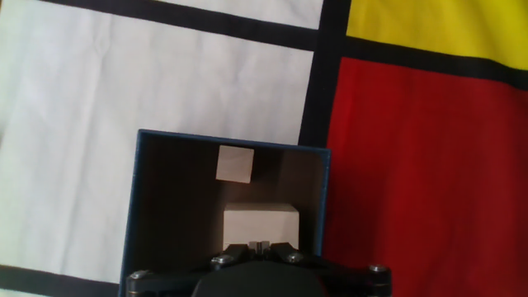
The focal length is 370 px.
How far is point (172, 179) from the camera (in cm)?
33.9
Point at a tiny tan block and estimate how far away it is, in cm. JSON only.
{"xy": [235, 157], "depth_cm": 31.9}
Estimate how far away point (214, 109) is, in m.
0.352
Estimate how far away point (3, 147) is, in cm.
34.1
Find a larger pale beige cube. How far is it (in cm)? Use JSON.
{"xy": [257, 222], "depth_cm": 28.7}
